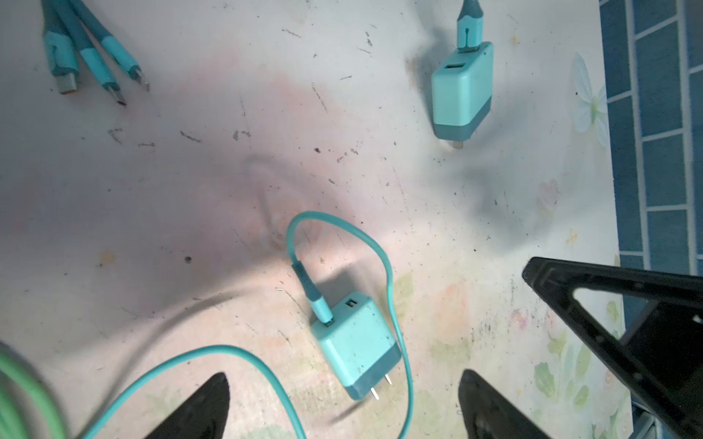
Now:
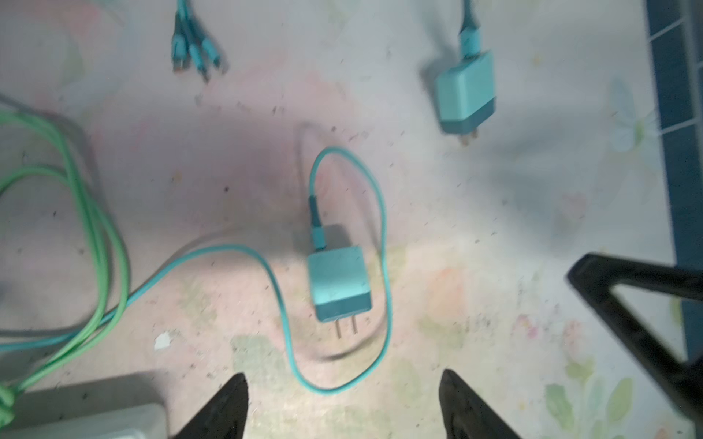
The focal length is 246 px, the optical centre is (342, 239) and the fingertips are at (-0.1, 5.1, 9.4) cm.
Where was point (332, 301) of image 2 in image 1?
[362, 375]
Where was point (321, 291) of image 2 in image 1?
[348, 369]
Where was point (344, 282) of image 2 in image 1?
[368, 346]
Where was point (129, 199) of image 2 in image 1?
[34, 310]
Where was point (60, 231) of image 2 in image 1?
out of view
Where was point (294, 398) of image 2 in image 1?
out of view
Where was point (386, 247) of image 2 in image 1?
[391, 285]
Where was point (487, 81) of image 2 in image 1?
[488, 77]
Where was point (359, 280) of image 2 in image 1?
[382, 336]
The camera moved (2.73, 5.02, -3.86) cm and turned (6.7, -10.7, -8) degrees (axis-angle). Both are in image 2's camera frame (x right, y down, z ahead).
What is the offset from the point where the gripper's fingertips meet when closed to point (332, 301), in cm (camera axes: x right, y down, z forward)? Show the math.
In image 1: (362, 375)
Lens distortion: small
With the camera's turn undone = (362, 375) rotated by (-6.7, 10.7, 8) degrees = (389, 425)
Parallax in y = 425 - 301 = 124 px
Pixels from centre = 425 - 239 = 186 px
Depth = (focal length · move down - pixels from centre · move ahead) / parallax = (246 · 5.02 - 186 · (-3.86)) / 124 = (1234.92 - (-717.96)) / 124 = 1952.88 / 124 = 15.7 cm
Right of the camera ≈ -0.6 cm
Down from the camera ≈ 3.7 cm
Offset = (right, down, depth) - fingertips = (-0.6, 3.7, 15.7) - (-0.1, 5.1, 9.4) = (-0.5, -1.4, 6.3) cm
Would the fingertips close on that exact spot? no
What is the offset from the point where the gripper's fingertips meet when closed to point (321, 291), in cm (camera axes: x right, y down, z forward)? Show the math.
In image 1: (348, 369)
Lens distortion: small
With the camera's turn undone = (348, 369) rotated by (-6.7, 10.7, 8) degrees = (375, 414)
Parallax in y = 414 - 291 = 123 px
Pixels from centre = 414 - 239 = 175 px
Depth = (focal length · move down - pixels from centre · move ahead) / parallax = (246 · 5.02 - 175 · (-3.86)) / 123 = (1234.92 - (-675.5)) / 123 = 1910.42 / 123 = 15.5 cm
Right of the camera ≈ -1.3 cm
Down from the camera ≈ 3.0 cm
Offset = (right, down, depth) - fingertips = (-1.3, 3.0, 15.5) - (-0.1, 5.1, 9.4) = (-1.2, -2.1, 6.1) cm
Would the fingertips close on that exact spot? no
